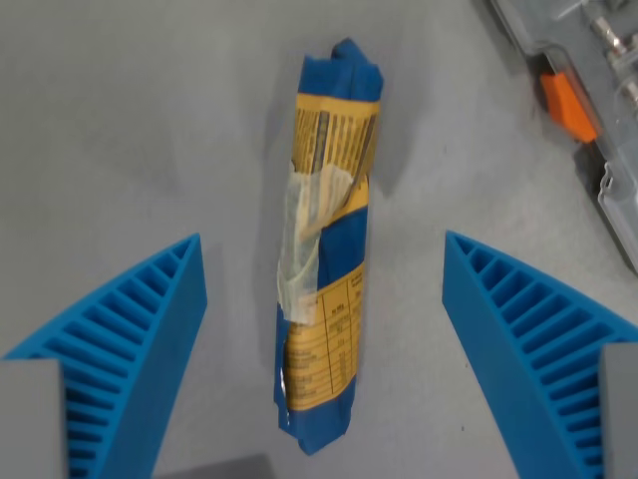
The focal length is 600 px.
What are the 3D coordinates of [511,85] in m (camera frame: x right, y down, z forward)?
(0.069, -0.059, 0.221)

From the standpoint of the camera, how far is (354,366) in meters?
0.246

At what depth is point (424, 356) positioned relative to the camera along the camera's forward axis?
10.36 inches

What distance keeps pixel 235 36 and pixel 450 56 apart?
3.03 inches

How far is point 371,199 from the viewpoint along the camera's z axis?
0.237 metres

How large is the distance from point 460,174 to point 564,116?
4.2 cm

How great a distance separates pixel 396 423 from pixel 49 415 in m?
0.211

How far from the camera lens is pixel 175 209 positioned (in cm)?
23.8

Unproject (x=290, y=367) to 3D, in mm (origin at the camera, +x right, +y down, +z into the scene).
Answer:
(-12, 46, 225)

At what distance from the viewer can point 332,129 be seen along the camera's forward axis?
189 mm

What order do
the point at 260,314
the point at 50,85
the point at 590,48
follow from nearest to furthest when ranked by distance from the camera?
the point at 590,48, the point at 50,85, the point at 260,314

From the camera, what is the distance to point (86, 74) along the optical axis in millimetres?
220

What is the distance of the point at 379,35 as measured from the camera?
0.705 feet

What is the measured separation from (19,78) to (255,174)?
9.1cm

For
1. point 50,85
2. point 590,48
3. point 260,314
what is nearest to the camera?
point 590,48

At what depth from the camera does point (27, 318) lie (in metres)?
0.256

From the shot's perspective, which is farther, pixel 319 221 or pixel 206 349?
pixel 206 349

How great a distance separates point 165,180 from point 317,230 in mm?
67

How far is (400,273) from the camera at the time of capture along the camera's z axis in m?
0.249

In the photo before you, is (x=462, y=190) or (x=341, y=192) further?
(x=462, y=190)

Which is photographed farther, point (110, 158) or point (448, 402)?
point (448, 402)

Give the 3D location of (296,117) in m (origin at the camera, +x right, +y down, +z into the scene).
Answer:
(-0.009, -0.043, 0.201)

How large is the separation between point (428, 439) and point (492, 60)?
0.167 meters
